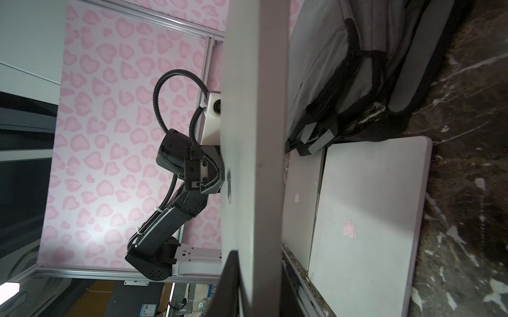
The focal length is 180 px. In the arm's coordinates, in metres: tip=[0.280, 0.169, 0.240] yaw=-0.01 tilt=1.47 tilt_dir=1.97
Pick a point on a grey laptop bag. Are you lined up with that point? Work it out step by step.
Grey laptop bag: pixel (343, 69)
Going straight down, the gripper lands: right of the image
Error right in the image ~ 0.006 m, after correcting for the viewing angle (in raw pixels, the point is left of the landing spot)
Error up in the image ~ 0.269 m
Image right, in the arm's axes = (cos(yaw), sin(yaw)) = (cos(-0.01), sin(-0.01)) = (1.000, -0.010)
Image up, in the arm's axes = (-sin(yaw), cos(yaw)) = (0.010, 1.000)
Move = error right * image right + error up * image up = 0.006 * (1.000, -0.010) + 0.269 * (0.010, 1.000) = (0.009, 0.269) m
Goal = tip + move = (0.280, 0.169) + (0.009, 0.269) = (0.289, 0.438) m
Length of the move = sqrt(0.009**2 + 0.269**2) = 0.269 m
Lined up (within 0.02 m)? 0.269 >= 0.02, so no
